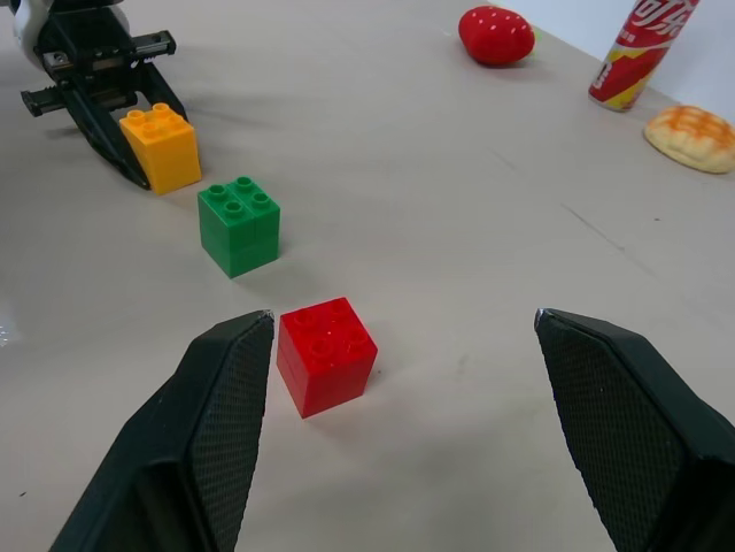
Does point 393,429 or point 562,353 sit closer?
point 562,353

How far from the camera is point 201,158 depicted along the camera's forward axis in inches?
11.88

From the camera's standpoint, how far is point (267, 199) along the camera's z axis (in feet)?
0.738

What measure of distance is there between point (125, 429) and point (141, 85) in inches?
11.93

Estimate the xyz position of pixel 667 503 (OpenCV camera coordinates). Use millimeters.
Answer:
(41, 31, 62)

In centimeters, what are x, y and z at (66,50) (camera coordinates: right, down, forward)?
(-17.0, -12.9, 25.7)

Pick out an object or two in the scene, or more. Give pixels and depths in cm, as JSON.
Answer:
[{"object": "red cube", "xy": [327, 354], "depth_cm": 16.7}]

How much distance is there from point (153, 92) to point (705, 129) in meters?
0.508

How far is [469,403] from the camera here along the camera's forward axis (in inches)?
8.15

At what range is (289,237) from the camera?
26.7cm

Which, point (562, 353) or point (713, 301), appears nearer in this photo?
point (562, 353)

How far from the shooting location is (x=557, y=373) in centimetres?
9.4

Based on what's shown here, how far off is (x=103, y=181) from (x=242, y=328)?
237 mm

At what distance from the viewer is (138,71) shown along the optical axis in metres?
0.294

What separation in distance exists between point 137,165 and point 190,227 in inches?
1.93

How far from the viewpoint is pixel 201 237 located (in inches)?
9.98

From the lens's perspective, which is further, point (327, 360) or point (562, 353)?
point (327, 360)

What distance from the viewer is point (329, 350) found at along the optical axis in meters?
0.169
